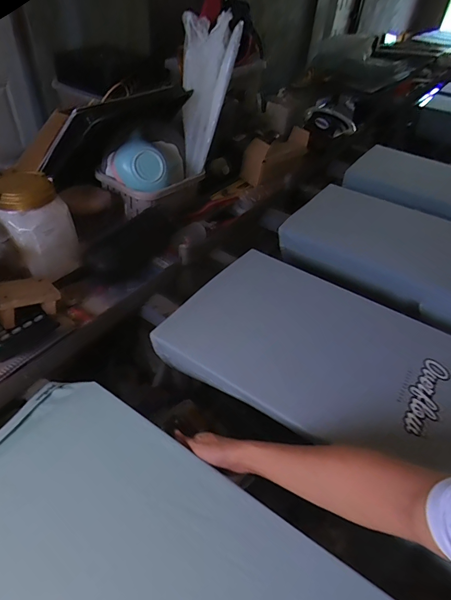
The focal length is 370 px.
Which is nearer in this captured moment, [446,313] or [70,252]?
[70,252]

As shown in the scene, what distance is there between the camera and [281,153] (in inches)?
54.93

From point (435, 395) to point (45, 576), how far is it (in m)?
0.70

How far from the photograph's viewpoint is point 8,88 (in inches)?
75.57

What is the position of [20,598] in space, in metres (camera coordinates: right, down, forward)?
(-0.242, 0.353, 0.433)

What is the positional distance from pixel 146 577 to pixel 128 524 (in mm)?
67

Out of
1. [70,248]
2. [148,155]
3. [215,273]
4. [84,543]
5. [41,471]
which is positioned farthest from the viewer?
[215,273]

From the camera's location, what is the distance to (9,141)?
80.57 inches

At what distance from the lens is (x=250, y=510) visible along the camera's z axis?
1.739 ft

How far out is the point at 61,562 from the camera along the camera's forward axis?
0.47 metres

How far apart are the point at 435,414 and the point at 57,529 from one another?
651 millimetres

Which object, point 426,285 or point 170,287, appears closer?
point 170,287

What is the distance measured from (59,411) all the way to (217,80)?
2.848 ft

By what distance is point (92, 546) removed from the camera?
479mm

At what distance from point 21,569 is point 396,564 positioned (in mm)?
609

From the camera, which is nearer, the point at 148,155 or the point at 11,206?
the point at 11,206

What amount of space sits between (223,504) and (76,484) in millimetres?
217

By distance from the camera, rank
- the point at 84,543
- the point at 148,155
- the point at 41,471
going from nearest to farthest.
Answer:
the point at 84,543 < the point at 41,471 < the point at 148,155

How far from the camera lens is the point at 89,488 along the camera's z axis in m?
0.53

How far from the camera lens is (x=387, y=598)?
474 millimetres

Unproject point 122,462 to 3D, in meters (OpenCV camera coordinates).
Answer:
(-0.156, 0.247, 0.560)

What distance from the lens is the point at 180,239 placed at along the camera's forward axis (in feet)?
3.39

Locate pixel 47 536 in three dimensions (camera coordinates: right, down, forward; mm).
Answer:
(-236, 313, 487)
